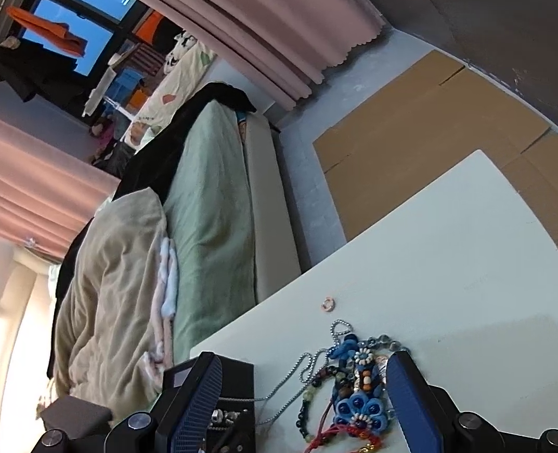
* **pixel (434, 308) depth:** 203 millimeters
* **pixel (320, 439) distance from viewpoint:** 209 millimeters
* **camera-to-pixel (212, 7) distance:** 1163 millimeters
* **pixel (493, 199) depth:** 201 millimeters
* **pixel (205, 166) depth estimate:** 859 millimeters
